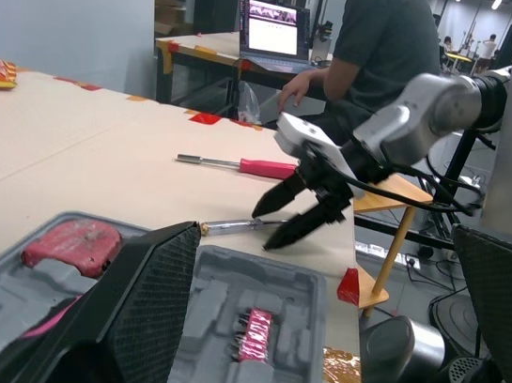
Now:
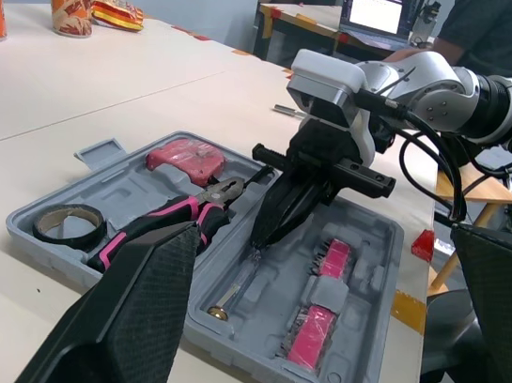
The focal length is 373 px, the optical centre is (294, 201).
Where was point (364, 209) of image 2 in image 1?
[282, 264]
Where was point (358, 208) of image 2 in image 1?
[275, 265]
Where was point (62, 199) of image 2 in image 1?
out of view
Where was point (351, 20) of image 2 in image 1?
[251, 46]
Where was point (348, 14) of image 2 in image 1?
[246, 41]
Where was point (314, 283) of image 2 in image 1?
[235, 373]
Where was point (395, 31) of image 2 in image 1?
[294, 52]
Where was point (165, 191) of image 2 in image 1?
[50, 292]
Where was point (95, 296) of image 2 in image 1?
on the gripper
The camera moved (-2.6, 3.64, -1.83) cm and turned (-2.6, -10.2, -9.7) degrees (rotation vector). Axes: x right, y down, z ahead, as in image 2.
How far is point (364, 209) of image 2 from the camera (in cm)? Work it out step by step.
Match in image 1: (282, 264)
Lens distortion: small
Corrected for the turn = (282, 264) rotated by (2.6, 10.2, 9.7) degrees = (339, 250)
Disparity in y = 250 − 209 = 41 px
Pixels from centre = 250 − 201 = 49 px
Depth = (focal length × move down − pixels from centre × move ahead) ÷ disparity = (373 × 3.64 − 49 × (-1.83)) ÷ 41 = (1357.72 − (-89.67)) ÷ 41 = 1447.39 ÷ 41 = 35.3 cm
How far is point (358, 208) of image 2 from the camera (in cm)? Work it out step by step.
Match in image 1: (275, 265)
Lens distortion: small
Corrected for the turn = (275, 265) rotated by (2.6, 10.2, 9.7) degrees = (332, 249)
Disparity in y = 249 − 208 = 41 px
Pixels from centre = 249 − 201 = 48 px
Depth = (focal length × move down − pixels from centre × move ahead) ÷ disparity = (373 × 3.64 − 48 × (-1.83)) ÷ 41 = (1357.72 − (-87.84)) ÷ 41 = 1445.56 ÷ 41 = 35.3 cm
